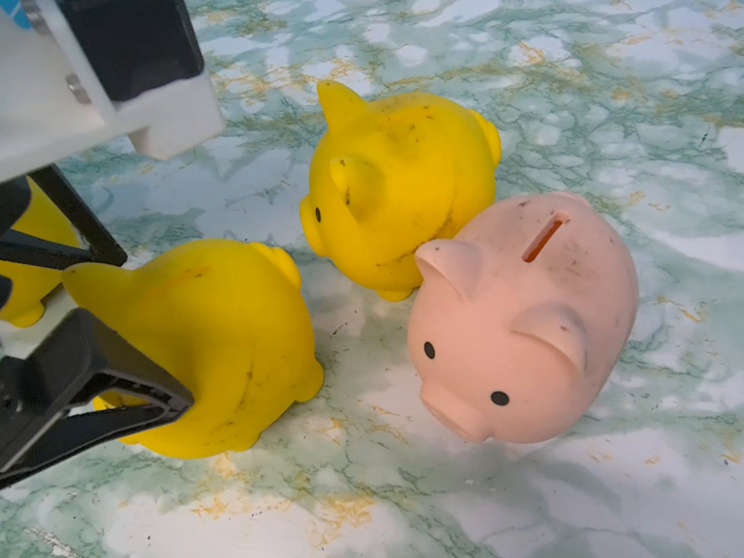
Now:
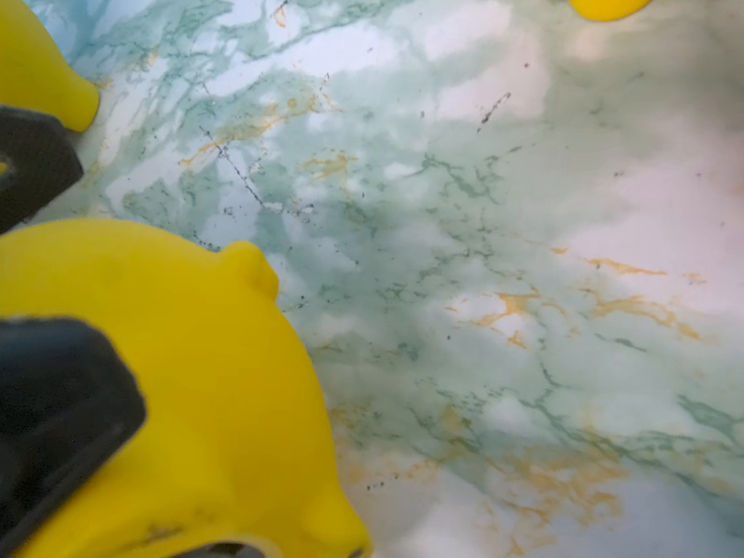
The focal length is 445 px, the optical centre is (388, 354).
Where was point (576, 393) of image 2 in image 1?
[347, 472]
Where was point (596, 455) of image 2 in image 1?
[352, 501]
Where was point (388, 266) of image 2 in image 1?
hidden
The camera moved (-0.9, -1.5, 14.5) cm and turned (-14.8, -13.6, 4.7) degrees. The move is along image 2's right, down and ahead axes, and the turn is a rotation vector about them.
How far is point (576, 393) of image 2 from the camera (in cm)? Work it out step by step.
Same point in image 1: (347, 472)
Lens distortion: small
Without the rotation = (347, 472) rotated by (14.8, 13.6, -4.7) degrees = (458, 353)
Disparity in x = 458 − 576 = -118 px
Pixels from centre = 458 − 388 = 70 px
Depth = (focal length × move right − pixels from centre × move ahead) ÷ disparity = (445 × (-0.9) − 70 × 14.5) ÷ (-118) = (-400.5 − 1015) ÷ (-118) = -1415.5 ÷ (-118) = 12.0 cm
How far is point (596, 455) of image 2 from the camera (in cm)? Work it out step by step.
Same point in image 1: (352, 501)
Lens distortion: small, but non-square pixels can throw off triangulation
Depth ≈ 11.6 cm
